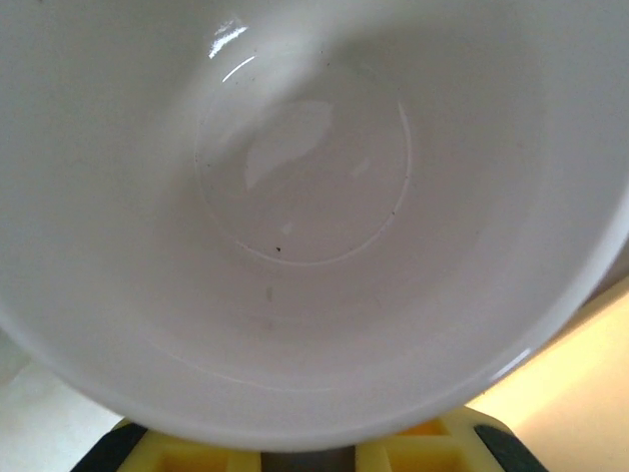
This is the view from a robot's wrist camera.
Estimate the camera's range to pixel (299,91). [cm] 12.6
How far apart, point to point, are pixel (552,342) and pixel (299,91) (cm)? 11.8
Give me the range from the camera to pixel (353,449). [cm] 5.7
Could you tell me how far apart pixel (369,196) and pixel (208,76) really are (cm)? 6.2
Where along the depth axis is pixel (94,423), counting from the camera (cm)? 14.5
